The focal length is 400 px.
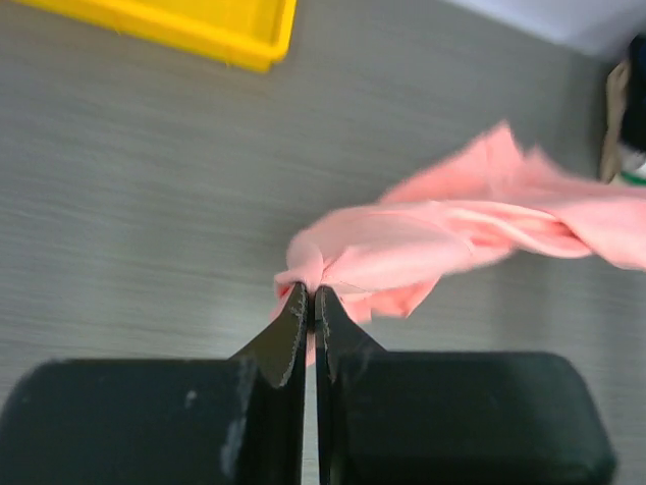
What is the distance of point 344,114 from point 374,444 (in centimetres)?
53.1

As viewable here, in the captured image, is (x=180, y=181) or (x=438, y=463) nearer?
(x=438, y=463)

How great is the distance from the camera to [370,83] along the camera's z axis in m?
0.548

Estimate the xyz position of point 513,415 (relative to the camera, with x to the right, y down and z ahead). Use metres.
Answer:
(0.015, 0.014, 0.031)

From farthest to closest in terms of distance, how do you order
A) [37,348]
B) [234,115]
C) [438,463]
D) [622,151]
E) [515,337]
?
[622,151] > [515,337] > [234,115] > [37,348] > [438,463]

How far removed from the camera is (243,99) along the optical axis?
0.491 meters

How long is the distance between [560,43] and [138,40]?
66.0 cm

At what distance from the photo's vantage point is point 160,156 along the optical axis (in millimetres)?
453

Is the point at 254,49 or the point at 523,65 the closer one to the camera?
the point at 254,49

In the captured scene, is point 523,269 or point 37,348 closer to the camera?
point 37,348

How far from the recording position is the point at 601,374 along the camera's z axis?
0.579 m

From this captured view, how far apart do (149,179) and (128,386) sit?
0.457m

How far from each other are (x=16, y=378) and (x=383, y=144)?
1.592 ft

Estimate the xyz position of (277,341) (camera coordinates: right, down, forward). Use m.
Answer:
(-0.010, 0.023, 0.091)

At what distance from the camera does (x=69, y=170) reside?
424 mm

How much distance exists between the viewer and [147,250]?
0.433m

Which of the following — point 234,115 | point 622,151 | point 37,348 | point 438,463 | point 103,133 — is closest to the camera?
point 438,463

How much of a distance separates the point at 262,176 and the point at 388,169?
0.554 ft

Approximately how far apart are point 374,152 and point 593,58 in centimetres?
47.5

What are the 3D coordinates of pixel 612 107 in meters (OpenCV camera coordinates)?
(0.469, -0.219, 0.640)

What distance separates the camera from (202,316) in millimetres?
438

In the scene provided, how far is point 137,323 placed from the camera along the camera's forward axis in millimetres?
419

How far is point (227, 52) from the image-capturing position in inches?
18.27
